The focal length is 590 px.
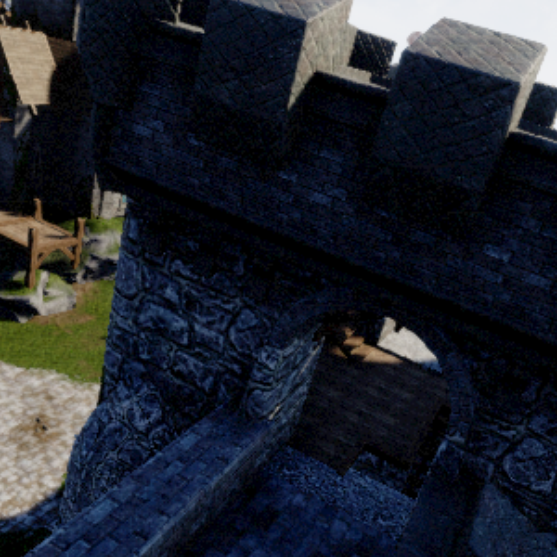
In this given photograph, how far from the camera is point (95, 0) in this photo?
8.43 meters

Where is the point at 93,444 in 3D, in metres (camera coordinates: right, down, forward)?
(-3.36, 3.08, 10.96)

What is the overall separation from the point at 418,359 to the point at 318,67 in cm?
1126

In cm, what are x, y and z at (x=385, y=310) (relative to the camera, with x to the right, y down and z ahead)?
(156, 49, 844)

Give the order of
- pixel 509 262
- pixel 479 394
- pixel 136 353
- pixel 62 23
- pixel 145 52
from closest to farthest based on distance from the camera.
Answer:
pixel 509 262
pixel 479 394
pixel 145 52
pixel 136 353
pixel 62 23

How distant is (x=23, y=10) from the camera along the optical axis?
34535 mm

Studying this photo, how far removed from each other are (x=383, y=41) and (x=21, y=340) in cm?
2211

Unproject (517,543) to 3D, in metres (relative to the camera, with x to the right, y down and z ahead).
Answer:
(2.72, 3.02, 6.39)

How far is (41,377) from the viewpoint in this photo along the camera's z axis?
2726 centimetres

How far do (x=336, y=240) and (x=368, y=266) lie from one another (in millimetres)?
571

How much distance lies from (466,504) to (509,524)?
1.52 metres

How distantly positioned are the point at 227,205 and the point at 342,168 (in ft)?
6.04

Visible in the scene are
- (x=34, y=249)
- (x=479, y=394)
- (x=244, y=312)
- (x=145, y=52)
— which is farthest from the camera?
(x=34, y=249)

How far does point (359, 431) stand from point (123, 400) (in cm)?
521

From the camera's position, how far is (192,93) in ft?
28.3

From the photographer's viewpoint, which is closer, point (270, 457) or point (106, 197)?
point (270, 457)

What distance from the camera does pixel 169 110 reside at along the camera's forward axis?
8.84 metres

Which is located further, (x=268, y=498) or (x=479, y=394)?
(x=268, y=498)

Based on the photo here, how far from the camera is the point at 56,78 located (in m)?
34.1

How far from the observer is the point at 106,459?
35.5 ft

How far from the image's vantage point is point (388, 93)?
24.3 feet

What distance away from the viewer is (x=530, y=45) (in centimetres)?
704

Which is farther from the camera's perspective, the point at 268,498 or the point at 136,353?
the point at 136,353
